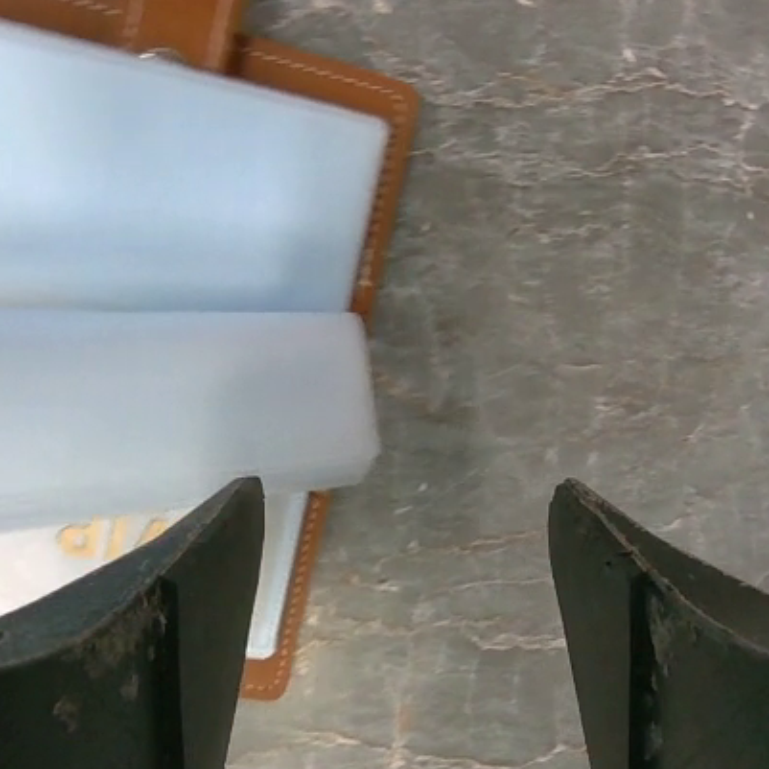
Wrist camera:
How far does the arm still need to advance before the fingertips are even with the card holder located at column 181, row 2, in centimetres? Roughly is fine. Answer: 8cm
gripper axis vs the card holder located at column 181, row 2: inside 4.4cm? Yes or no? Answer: No
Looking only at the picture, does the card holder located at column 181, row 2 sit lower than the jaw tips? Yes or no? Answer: No
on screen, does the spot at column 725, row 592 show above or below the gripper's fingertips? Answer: Below
